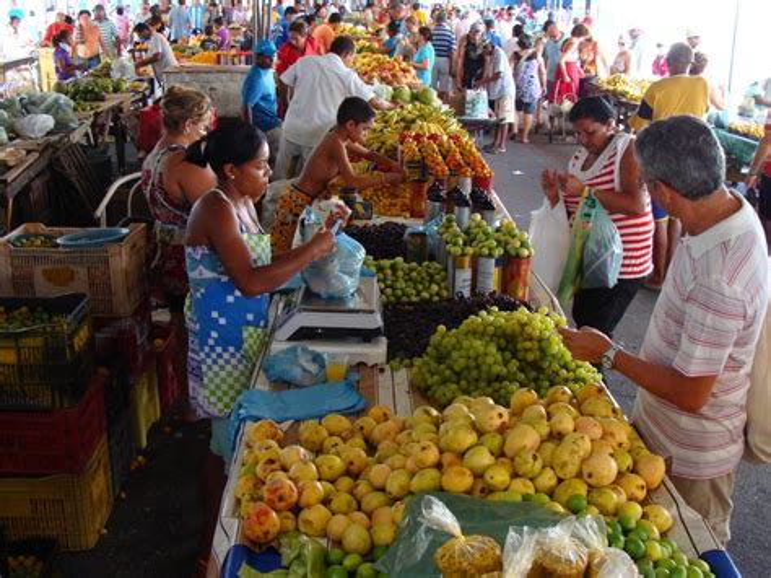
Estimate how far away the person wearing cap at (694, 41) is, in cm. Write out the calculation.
Opposite edges: (694, 28), (694, 52)
Physical size ≈ 37.1 cm
Apparent size = 52 − 28 = 24 px
Focal length ≈ 810 px
Depth = focal length × physical size / apparent size = 810 × 37.1 / 24 = 1252.1 cm
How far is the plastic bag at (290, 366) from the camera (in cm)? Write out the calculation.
Opposite edges: (262, 365), (325, 365)
Physical size ≈ 22.8 cm
Apparent size = 325 − 262 = 63 px
Depth = focal length × physical size / apparent size = 810 × 22.8 / 63 = 293.1 cm
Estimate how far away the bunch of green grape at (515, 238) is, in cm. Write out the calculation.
Opposite edges: (502, 218), (524, 258)
Physical size ≈ 20.7 cm
Apparent size = √((524 − 502)² + (258 − 218)²) = 46 px
Depth = focal length × physical size / apparent size = 810 × 20.7 / 46 = 364.5 cm
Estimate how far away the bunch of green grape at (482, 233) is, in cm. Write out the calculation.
Opposite edges: (473, 213), (490, 257)
Physical size ≈ 21.6 cm
Apparent size = √((490 − 473)² + (257 − 213)²) = 47 px
Depth = focal length × physical size / apparent size = 810 × 21.6 / 47 = 372.3 cm
